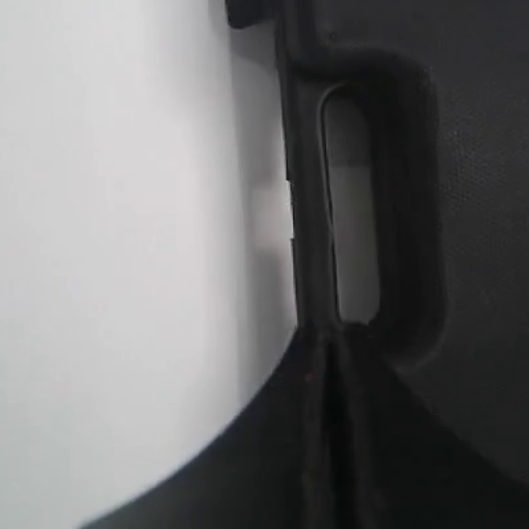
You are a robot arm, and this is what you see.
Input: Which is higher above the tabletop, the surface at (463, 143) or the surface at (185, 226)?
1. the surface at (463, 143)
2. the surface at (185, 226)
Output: 1
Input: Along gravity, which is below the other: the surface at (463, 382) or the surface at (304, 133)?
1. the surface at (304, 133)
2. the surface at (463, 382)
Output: 1
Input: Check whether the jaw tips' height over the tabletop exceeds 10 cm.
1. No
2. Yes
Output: 2
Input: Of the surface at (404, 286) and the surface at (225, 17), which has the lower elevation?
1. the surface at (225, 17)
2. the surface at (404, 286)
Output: 1
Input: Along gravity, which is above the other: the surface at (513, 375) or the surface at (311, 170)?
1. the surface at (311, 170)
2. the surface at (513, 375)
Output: 2
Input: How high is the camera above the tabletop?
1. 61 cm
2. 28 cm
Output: 2
